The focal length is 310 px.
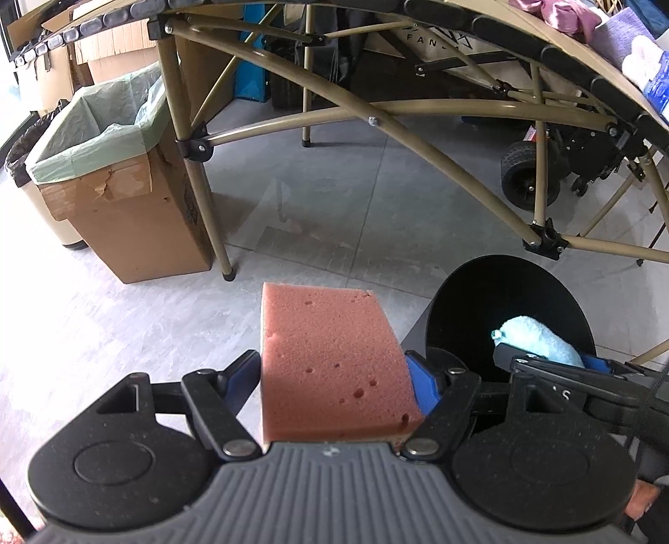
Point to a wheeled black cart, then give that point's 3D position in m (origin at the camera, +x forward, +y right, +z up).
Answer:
(538, 175), at (0.286, 0.236, 0.120)

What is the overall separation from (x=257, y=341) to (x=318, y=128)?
0.623 meters

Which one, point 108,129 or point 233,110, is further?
point 233,110

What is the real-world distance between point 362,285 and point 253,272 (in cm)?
21.0

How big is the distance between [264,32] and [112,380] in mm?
638

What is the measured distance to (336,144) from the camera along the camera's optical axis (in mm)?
791

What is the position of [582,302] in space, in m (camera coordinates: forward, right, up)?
(0.607, 0.636, -0.057)

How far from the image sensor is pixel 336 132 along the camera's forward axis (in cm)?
82.0

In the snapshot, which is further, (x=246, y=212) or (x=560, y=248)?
(x=246, y=212)

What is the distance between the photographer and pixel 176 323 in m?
0.526

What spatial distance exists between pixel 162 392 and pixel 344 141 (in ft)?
2.734

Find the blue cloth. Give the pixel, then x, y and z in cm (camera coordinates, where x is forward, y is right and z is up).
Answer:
[538,338], at (19.2, 15.2, -4.3)

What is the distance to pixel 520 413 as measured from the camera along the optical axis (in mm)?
67

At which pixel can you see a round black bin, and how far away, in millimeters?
(501, 293), 350 millimeters

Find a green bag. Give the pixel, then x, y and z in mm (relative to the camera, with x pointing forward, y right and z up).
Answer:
[102,153], at (281, -281, 154)

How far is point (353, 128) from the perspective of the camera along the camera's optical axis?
2.743ft

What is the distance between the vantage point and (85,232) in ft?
1.289

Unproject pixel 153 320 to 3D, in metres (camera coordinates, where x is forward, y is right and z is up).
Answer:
(0.524, -0.343, -0.078)

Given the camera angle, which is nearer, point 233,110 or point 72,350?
point 72,350

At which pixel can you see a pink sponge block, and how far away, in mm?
(331, 356), 129 mm

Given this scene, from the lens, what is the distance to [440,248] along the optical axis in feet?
2.120

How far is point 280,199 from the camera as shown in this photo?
68.2 cm
